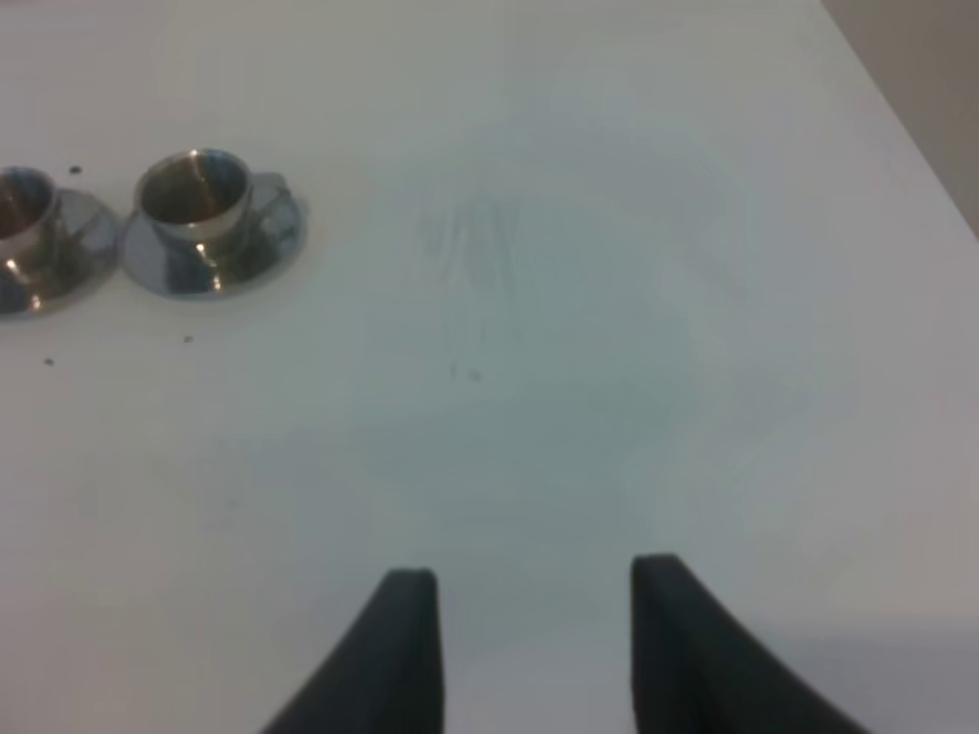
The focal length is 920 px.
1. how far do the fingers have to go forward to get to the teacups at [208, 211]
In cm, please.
38.6 cm more.
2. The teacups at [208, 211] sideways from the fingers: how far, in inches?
Should be 5.9 in left.
